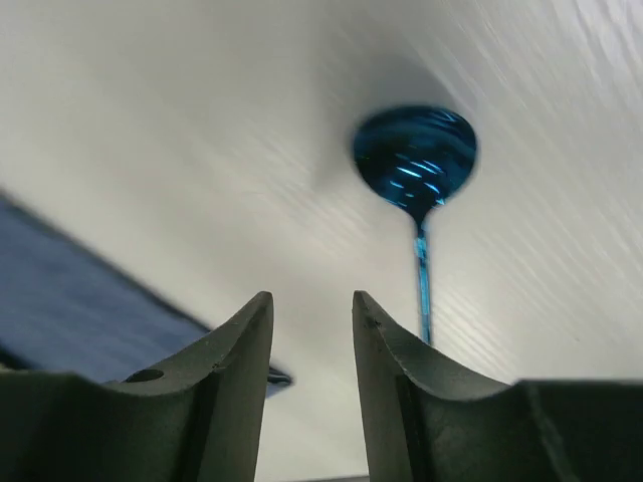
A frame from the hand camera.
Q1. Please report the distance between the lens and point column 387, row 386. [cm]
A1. about 7.7 centimetres

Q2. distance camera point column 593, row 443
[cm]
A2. about 3.0 centimetres

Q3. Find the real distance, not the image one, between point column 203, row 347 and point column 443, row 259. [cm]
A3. about 11.7 centimetres

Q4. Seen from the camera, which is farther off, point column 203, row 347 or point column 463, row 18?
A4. point column 463, row 18

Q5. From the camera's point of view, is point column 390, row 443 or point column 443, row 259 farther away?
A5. point column 443, row 259

